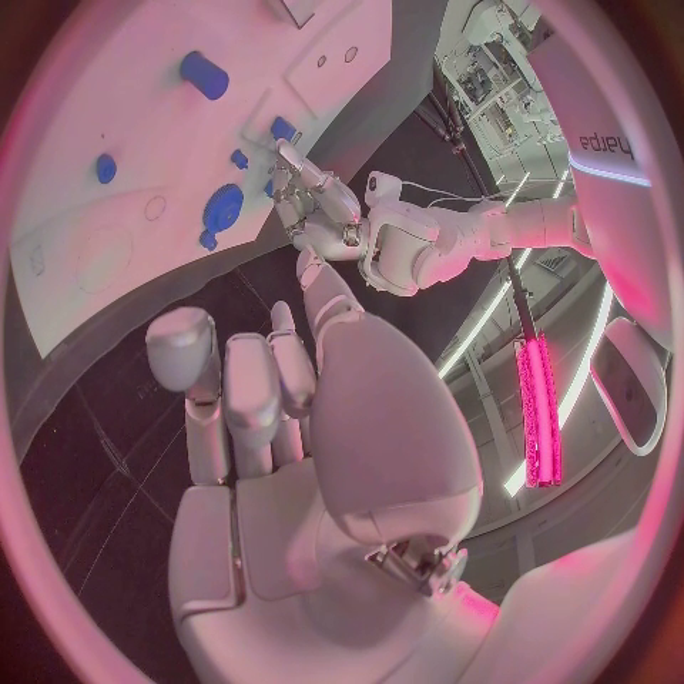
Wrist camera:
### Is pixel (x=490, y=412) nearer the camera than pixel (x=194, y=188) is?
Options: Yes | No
No

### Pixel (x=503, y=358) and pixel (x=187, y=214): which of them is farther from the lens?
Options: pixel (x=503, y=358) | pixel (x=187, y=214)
pixel (x=503, y=358)

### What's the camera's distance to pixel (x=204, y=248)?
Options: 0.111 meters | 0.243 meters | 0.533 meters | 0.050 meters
0.243 meters

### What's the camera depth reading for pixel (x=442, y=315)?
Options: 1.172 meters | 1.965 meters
1.172 meters

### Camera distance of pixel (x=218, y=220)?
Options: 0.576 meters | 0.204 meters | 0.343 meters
0.204 meters

